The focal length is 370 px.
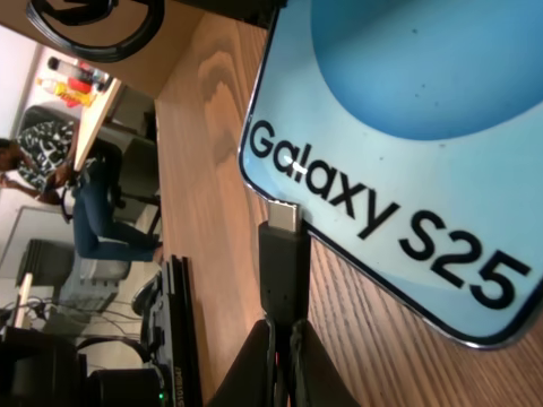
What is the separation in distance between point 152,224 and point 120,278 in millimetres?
533

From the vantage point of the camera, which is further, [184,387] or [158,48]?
[158,48]

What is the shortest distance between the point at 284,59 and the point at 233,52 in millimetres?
409

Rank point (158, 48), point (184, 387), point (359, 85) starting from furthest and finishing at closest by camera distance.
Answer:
1. point (158, 48)
2. point (184, 387)
3. point (359, 85)

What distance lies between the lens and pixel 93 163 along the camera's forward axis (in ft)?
6.154

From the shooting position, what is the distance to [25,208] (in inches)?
93.29

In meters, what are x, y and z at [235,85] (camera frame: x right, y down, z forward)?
(-0.041, -0.137, 0.425)

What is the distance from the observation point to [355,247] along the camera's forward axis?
69 millimetres

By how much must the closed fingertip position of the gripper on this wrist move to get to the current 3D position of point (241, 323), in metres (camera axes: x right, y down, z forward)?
(-0.028, 0.066, 0.211)

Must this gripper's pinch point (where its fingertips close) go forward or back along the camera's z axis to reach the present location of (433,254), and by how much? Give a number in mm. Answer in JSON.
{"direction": "back", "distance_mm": 37}

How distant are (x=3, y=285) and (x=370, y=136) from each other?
3254 mm

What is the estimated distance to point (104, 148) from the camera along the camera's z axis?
74.42 inches

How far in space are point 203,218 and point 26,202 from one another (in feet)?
7.931

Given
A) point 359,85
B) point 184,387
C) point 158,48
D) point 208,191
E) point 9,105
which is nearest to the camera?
point 359,85

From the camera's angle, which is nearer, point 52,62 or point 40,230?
point 52,62

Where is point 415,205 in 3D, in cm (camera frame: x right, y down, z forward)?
(2.4, 0.0, 6.0)

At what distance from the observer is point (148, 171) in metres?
2.089

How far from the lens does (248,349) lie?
7.4 cm

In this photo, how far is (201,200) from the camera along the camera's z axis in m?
0.423

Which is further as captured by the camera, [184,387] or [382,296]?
[184,387]

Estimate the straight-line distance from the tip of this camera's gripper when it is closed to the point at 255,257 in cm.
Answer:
21.9

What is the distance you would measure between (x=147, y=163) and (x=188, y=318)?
1822 mm

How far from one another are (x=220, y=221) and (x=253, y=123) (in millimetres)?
295

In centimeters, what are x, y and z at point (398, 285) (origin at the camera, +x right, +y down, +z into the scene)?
(2.2, 1.4, 6.3)

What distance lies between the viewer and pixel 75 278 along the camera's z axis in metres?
2.468

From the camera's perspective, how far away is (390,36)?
61mm

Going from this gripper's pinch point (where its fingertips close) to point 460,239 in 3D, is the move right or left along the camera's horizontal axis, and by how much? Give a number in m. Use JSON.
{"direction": "right", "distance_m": 0.025}
